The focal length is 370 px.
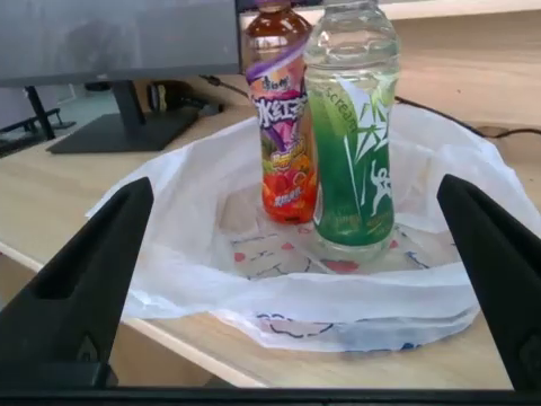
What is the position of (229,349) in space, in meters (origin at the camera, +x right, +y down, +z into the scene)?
(-0.028, 0.101, 0.256)

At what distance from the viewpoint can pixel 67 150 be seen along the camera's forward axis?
0.633m

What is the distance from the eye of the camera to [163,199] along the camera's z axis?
324mm

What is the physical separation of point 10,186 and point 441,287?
0.578 m

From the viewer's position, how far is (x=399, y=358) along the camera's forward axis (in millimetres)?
242

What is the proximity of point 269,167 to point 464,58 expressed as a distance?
0.380m

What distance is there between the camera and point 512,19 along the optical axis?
49.0 cm

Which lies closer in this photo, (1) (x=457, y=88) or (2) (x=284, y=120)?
(2) (x=284, y=120)

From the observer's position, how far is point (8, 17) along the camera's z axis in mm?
615

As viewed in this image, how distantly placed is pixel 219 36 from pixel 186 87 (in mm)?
253

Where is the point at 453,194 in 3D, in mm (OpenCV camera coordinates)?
(55, -3, 111)

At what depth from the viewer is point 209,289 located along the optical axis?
0.247 m

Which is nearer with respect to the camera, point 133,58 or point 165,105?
point 133,58

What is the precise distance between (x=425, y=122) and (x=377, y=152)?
116 millimetres

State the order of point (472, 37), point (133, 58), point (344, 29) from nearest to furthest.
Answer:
point (344, 29) < point (472, 37) < point (133, 58)

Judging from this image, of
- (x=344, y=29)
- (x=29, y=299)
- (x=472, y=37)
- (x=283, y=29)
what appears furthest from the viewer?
(x=472, y=37)

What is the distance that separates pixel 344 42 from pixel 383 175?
4.25 inches

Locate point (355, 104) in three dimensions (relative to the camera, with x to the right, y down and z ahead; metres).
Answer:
(0.059, -0.068, 0.253)

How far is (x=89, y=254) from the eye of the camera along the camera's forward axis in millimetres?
88

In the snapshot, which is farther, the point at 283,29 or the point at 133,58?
the point at 133,58

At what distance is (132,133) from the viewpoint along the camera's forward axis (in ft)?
2.186

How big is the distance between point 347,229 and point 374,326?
89 millimetres

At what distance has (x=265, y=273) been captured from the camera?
324 mm
